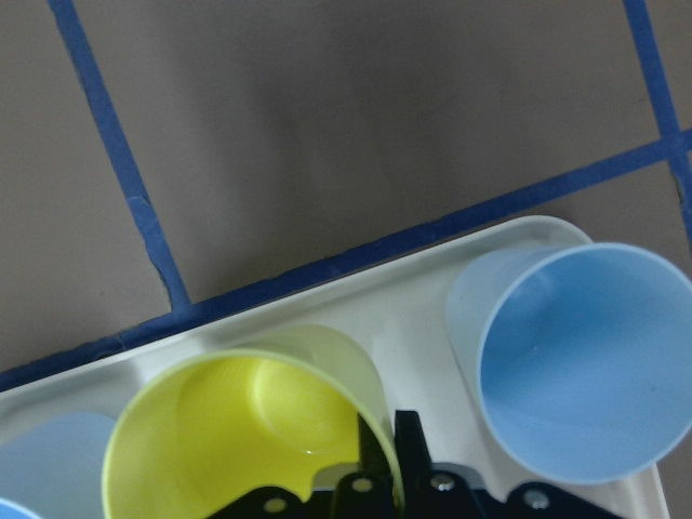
vertical gripper-frame offset to the IKEA cup at (51, 465) (cm)?
1.3 centimetres down
Sideways move to line up with the IKEA cup at (51, 465), please. Use cm.
11.4 centimetres to the left
Quick check: fingertips to the IKEA cup at (51, 465), along the approach axis, how far (cm)?
0.8 centimetres
